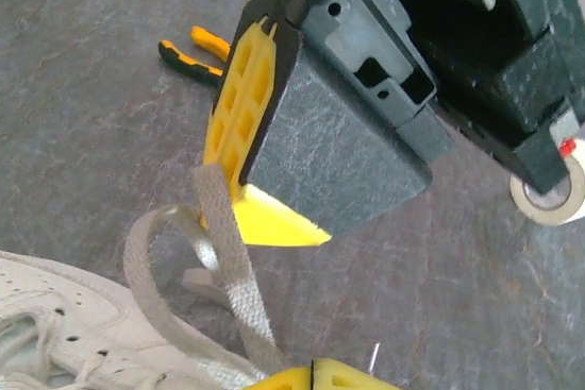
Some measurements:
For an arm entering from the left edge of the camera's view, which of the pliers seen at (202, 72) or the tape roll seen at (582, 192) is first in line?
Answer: The pliers.
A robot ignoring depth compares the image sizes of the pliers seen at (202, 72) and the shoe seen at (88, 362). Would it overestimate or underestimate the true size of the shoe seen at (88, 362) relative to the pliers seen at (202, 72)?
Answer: Overestimate.
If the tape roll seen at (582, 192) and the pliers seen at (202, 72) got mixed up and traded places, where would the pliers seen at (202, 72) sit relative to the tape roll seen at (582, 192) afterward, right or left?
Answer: Right.
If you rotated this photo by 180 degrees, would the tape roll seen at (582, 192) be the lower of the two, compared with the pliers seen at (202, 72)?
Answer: No.
